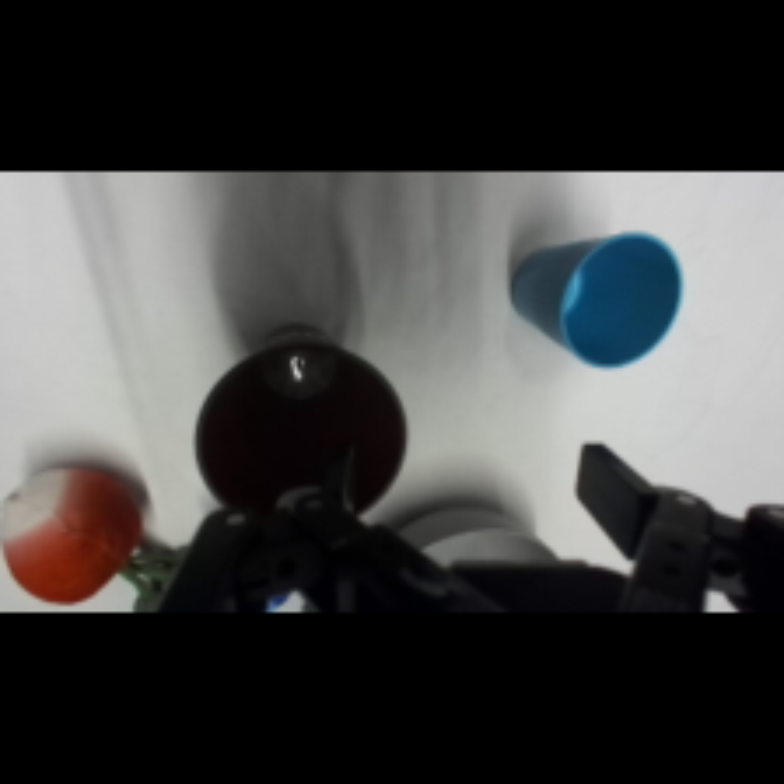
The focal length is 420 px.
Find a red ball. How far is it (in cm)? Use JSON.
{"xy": [68, 530], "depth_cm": 24.9}
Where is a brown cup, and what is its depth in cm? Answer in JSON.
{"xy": [299, 428], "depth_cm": 28.6}
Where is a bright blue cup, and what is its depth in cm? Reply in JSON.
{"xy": [603, 299], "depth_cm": 30.5}
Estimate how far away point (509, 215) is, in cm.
30.3
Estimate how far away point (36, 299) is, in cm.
26.4
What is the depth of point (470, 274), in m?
0.312
